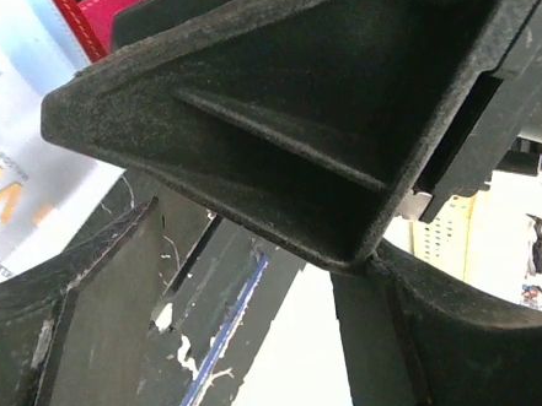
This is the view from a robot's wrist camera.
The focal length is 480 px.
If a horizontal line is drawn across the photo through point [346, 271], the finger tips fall above it.
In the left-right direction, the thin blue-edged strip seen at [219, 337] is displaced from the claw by 16 mm to the left.
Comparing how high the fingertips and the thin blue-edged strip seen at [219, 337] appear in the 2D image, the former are higher.
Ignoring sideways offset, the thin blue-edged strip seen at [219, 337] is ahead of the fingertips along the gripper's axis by 26 mm.
